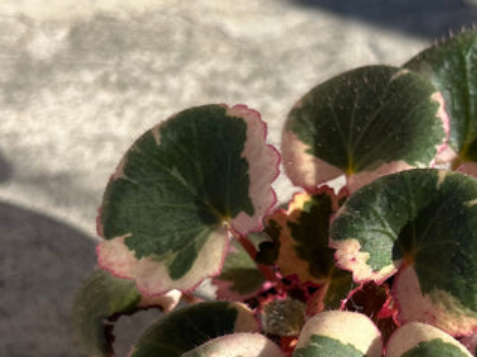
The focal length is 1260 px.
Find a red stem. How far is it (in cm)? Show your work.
Position in the image: (255, 256)
Edges: (232, 228), (276, 280)
Size in pixels = √((276 - 232)² + (280 - 228)²) = 68 px
Real size ≈ 1.3 cm
Depth = focal length × real size / size in pixels = 1260 × 1.3 / 68 = 24.1 cm
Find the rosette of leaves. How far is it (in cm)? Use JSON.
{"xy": [343, 300], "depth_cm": 22.3}
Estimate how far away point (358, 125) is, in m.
0.231
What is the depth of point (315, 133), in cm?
23.5
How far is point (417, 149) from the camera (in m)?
0.224
